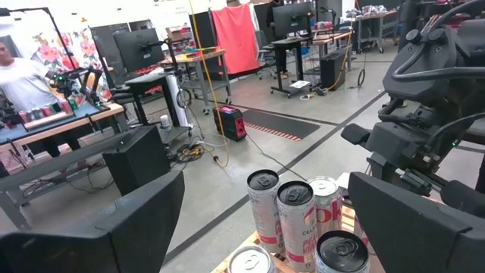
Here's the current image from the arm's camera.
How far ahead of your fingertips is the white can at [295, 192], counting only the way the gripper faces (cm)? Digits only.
22.3
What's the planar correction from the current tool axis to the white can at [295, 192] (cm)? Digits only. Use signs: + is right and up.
+6.6, -14.6
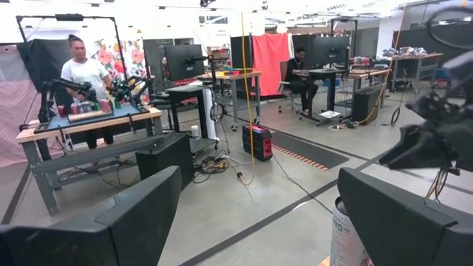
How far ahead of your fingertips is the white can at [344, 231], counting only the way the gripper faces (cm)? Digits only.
17.2
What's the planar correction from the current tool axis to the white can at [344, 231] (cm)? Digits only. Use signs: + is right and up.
+13.7, -18.6
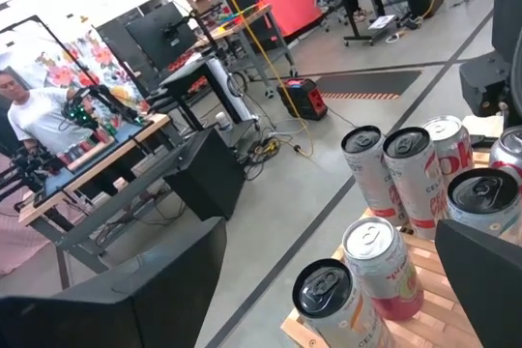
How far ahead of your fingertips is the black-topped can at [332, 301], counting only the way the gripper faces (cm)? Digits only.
10.2
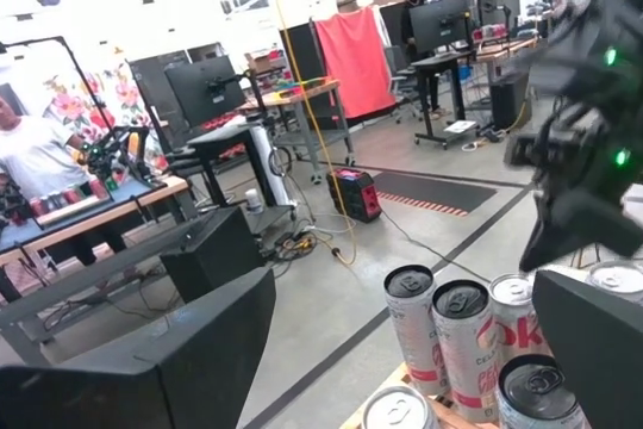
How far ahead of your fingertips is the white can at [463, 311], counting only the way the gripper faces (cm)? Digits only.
20.6
